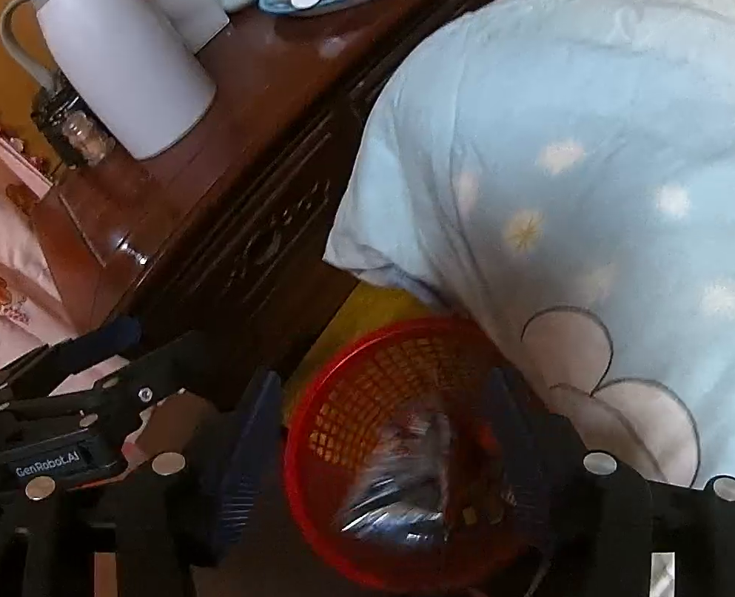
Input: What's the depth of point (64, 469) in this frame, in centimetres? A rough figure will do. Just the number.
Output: 12
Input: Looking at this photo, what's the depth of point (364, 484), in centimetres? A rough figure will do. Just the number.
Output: 37
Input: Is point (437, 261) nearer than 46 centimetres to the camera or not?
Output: Yes
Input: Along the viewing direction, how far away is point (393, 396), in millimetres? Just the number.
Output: 419
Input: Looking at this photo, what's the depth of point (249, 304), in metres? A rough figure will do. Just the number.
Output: 0.51
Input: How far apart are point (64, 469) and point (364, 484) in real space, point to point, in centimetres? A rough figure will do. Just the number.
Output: 29
